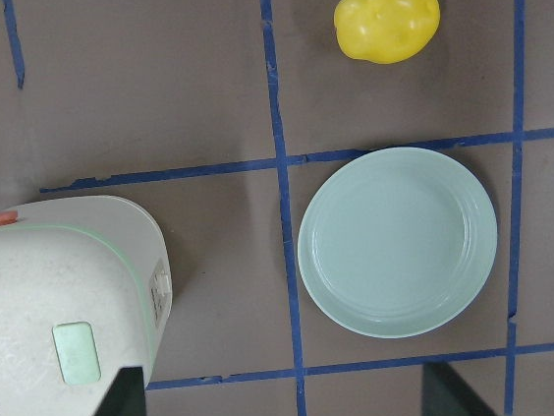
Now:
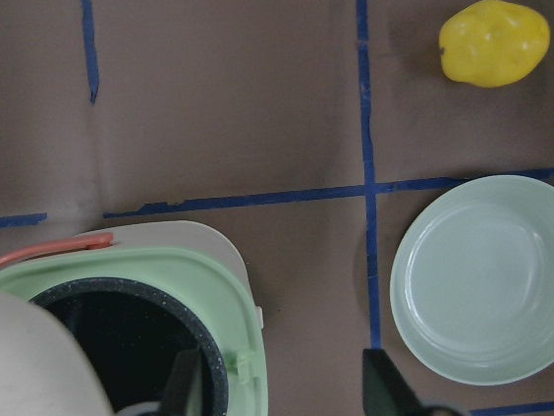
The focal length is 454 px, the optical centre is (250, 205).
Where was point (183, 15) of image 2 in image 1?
[96, 3]
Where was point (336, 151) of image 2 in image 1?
[247, 127]
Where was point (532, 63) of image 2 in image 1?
[421, 40]
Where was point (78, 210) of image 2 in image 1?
[16, 187]
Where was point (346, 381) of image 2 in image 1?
[267, 334]
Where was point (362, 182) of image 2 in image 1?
[274, 155]
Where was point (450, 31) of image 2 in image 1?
[340, 12]
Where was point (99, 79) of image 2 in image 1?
[25, 66]
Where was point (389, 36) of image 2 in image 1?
[292, 16]
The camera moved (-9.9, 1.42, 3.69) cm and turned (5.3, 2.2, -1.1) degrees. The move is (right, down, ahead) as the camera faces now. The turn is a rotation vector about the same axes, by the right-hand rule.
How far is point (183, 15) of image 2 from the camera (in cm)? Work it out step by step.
Same point in image 1: (96, 3)
Lens distortion: small
Without the rotation = (96, 3) rotated by (-5.3, -2.2, 1.1) degrees = (86, 46)
Shift in x = 86 − 183 = -97 px
Pixels from centre = 86 − 250 = -164 px
Depth = (focal length × move right − pixels from centre × move ahead) / shift = (454 × (-9.9) − (-164) × 3.69) / (-97) = (-4494.6 − (-605.16)) / (-97) = -3889.44 / (-97) = 40.1 cm
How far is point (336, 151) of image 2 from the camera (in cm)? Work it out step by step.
Same point in image 1: (247, 127)
Lens distortion: small
Without the rotation = (247, 127) rotated by (-5.3, -2.2, 1.1) degrees = (231, 169)
Shift in x = 231 − 336 = -105 px
Pixels from centre = 231 − 250 = -19 px
Depth = (focal length × move right − pixels from centre × move ahead) / shift = (454 × (-9.9) − (-19) × 3.69) / (-105) = (-4494.6 − (-70.11)) / (-105) = -4424.49 / (-105) = 42.1 cm
